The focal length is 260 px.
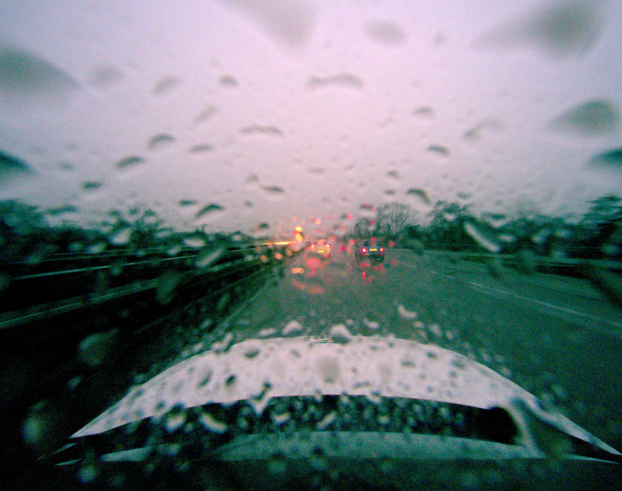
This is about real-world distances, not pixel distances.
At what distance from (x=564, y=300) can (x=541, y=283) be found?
2569mm

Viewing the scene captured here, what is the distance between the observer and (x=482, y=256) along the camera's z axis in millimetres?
18670

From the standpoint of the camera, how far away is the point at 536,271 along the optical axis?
10671 mm

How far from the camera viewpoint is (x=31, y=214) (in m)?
39.8

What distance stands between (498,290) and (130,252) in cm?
942

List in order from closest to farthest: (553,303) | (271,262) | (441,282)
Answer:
(553,303) < (441,282) < (271,262)

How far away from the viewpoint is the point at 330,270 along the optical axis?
21.0 metres

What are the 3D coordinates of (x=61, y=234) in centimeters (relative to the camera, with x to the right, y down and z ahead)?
(-3715, -170, 4015)

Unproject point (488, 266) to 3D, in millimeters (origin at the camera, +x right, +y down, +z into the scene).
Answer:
(9270, 1084, 13220)

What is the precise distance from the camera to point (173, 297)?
6011 mm

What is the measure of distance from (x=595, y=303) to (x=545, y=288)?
1.84 metres

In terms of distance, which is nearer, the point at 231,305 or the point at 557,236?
the point at 231,305

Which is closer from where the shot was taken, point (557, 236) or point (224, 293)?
point (224, 293)

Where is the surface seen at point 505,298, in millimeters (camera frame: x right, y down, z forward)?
(4754, 1284, 6177)

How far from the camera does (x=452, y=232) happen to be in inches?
1406

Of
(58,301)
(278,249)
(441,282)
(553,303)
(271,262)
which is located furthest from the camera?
(278,249)

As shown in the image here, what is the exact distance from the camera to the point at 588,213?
32.4 m

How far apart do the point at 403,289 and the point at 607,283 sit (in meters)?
6.68

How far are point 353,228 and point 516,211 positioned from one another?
2087 centimetres

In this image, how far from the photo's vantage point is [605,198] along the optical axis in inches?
1258

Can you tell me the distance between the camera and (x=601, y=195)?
1262 inches

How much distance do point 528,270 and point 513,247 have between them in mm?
15104

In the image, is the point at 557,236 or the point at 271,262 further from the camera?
the point at 557,236
